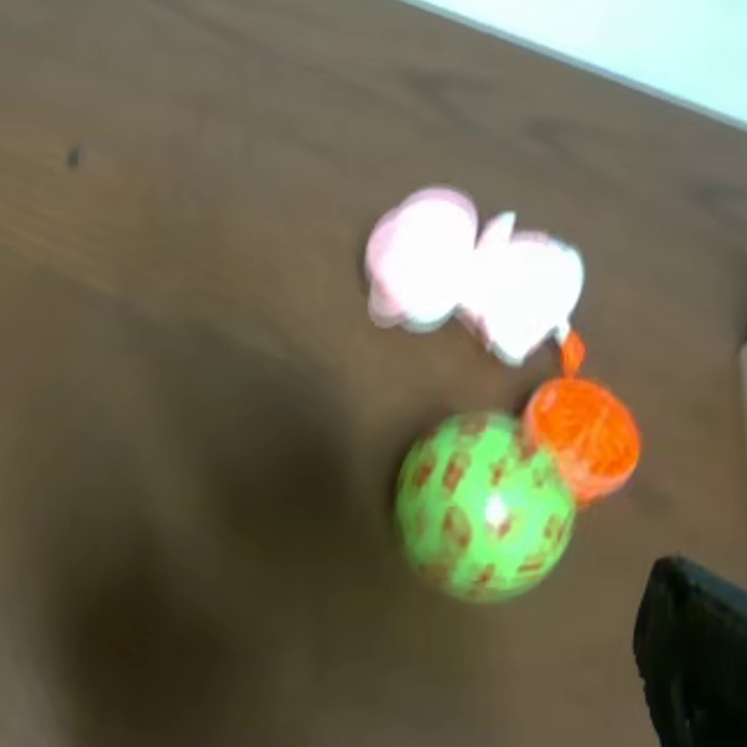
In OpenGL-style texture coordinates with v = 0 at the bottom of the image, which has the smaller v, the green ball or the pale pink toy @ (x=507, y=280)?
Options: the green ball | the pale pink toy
the green ball

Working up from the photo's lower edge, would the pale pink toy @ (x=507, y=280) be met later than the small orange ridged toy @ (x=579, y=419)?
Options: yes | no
yes

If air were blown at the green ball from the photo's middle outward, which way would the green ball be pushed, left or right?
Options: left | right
right

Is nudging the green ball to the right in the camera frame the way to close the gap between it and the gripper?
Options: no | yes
no

